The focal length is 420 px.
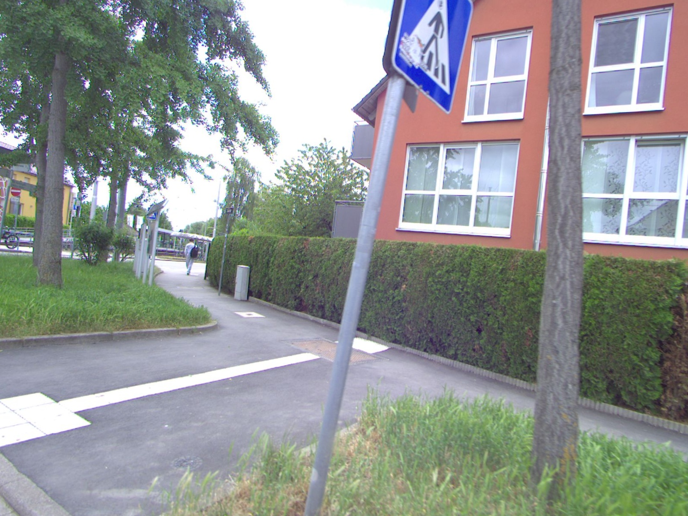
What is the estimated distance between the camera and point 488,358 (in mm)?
6045

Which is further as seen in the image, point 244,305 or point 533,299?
point 244,305

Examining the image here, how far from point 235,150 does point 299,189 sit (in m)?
17.3

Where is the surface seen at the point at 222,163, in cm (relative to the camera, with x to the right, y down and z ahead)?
(-576, -433, 2064)

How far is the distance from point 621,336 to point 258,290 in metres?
9.35

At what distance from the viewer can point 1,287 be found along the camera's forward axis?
7.07 meters

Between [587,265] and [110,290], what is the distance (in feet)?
28.6

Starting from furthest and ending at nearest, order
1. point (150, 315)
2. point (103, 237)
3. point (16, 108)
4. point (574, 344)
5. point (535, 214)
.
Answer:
point (103, 237)
point (16, 108)
point (535, 214)
point (150, 315)
point (574, 344)

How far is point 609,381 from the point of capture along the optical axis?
509 cm

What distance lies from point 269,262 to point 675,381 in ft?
30.5

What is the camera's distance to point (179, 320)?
22.8 ft

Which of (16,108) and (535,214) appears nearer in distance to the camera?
(535,214)

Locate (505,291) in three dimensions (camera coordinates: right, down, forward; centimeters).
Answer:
(229, 46, 589)

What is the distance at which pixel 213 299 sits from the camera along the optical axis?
1244 cm

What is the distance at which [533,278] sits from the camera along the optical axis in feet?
18.5

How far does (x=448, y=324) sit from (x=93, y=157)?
12.3 meters

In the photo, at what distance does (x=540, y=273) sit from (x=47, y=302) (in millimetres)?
6594

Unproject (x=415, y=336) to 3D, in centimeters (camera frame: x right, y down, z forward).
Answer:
(121, 128, 708)

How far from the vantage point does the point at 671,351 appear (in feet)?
15.7

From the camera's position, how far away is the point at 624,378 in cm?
493

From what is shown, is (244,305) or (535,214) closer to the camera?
(535,214)

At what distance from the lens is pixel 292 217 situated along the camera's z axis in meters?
26.5

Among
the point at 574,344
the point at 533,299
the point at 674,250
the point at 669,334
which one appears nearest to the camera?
the point at 574,344
